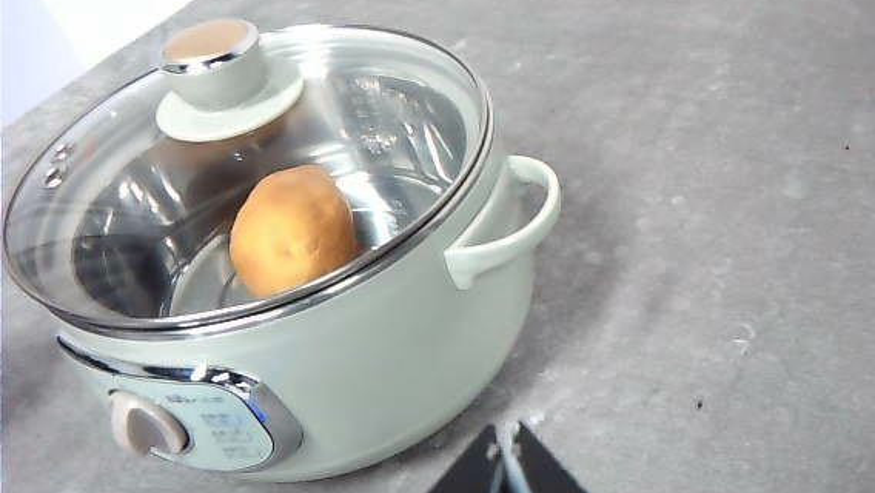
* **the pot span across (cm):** 22.7
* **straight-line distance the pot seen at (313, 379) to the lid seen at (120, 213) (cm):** 18.2
